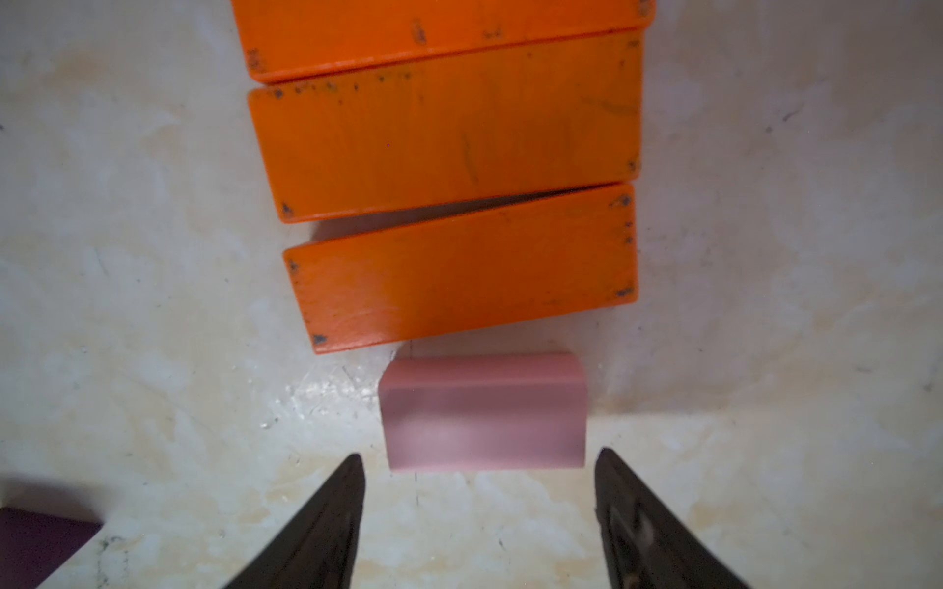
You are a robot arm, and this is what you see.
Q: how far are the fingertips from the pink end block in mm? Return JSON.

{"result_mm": 20}

